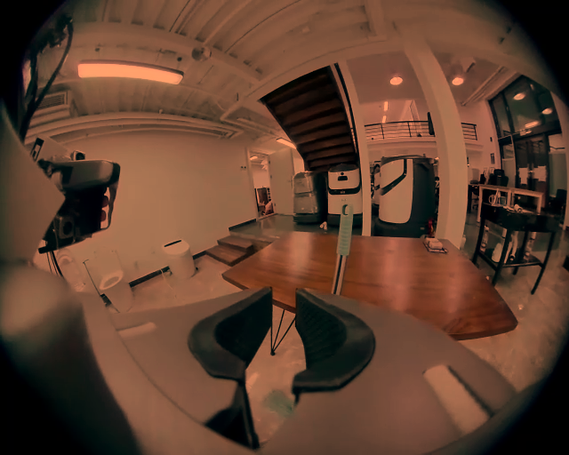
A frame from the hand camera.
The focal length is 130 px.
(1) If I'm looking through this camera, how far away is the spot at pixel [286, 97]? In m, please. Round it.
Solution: Maybe 1.8 m.
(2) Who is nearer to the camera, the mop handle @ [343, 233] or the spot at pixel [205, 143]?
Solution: Going with the mop handle @ [343, 233].
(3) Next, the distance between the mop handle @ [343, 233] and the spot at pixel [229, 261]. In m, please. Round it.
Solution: It comes to 2.1 m.
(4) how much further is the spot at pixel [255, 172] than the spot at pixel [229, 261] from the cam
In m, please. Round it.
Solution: Roughly 3.5 m.
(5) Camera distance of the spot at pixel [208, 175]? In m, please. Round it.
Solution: Around 2.5 m.
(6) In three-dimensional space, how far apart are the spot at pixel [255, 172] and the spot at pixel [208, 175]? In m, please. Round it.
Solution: About 3.2 m apart.
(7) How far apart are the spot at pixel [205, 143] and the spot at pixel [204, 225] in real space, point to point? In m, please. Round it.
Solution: 1.8 m or so.
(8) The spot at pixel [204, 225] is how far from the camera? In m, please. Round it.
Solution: It's roughly 2.5 m from the lens.
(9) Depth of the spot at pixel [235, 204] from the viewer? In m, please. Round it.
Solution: It's 3.2 m away.
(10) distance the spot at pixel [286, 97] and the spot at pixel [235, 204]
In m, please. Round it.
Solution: Somewhere around 2.5 m.
